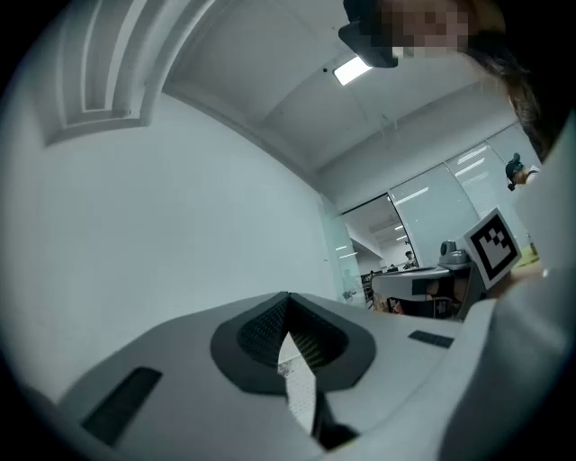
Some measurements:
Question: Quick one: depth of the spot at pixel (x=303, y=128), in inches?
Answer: It's 80.6 in away.

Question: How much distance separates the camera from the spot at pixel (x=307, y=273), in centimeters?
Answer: About 109.9 cm.

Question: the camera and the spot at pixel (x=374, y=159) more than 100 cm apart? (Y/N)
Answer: Y

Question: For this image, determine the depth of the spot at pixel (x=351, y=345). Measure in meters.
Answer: The depth is 0.044 m.

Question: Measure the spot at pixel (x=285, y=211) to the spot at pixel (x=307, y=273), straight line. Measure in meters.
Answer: Just about 0.573 m.

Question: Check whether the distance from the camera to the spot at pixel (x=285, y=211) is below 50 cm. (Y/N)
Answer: N

